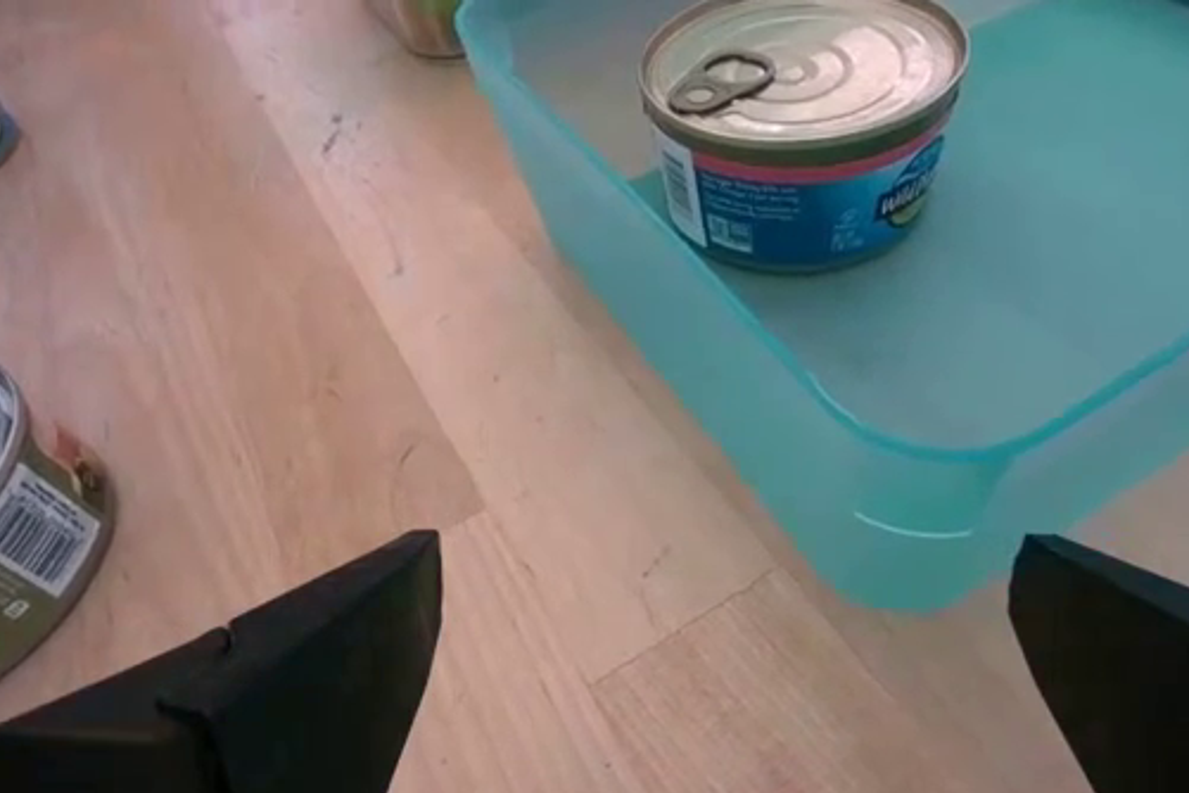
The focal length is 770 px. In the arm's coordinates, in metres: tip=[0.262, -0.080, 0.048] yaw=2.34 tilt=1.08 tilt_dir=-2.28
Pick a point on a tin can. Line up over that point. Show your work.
Tin can: pixel (796, 86)
Where the gripper would land: (751, 703)
Gap right in the picture ≈ 0.026 m
Gap up in the picture ≈ 0.140 m
Picture right, in the arm's axes = (cos(yaw), sin(yaw)) = (cos(2.34), sin(2.34)) = (-0.696, 0.718)
Picture up, in the arm's axes = (-sin(yaw), cos(yaw)) = (-0.718, -0.696)
Move = gap right * picture right + gap up * picture up = 0.026 * (-0.696, 0.718) + 0.140 * (-0.718, -0.696) = (-0.119, -0.079) m
Target = tip + move = (0.262, -0.080) + (-0.119, -0.079) = (0.143, -0.159) m
Distance to move = sqrt((-0.119)^2 + (-0.079)^2) = 0.143 m
Lined up before moving (within 0.02 m)? 0.143 >= 0.02, so no
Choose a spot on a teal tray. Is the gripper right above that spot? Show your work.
Teal tray: pixel (938, 392)
Where the gripper would land: (751, 703)
Gap right in the picture ≈ 0.050 m
Gap up in the picture ≈ 0.072 m
Picture right, in the arm's axes = (cos(yaw), sin(yaw)) = (cos(2.34), sin(2.34)) = (-0.696, 0.718)
Picture up, in the arm's axes = (-sin(yaw), cos(yaw)) = (-0.718, -0.696)
Move = gap right * picture right + gap up * picture up = 0.050 * (-0.696, 0.718) + 0.072 * (-0.718, -0.696) = (-0.086, -0.014) m
Target = tip + move = (0.262, -0.080) + (-0.086, -0.014) = (0.176, -0.094) m
Distance to move = sqrt((-0.086)^2 + (-0.014)^2) = 0.087 m
Lined up (within 0.02 m)? 0.087 >= 0.02, so no
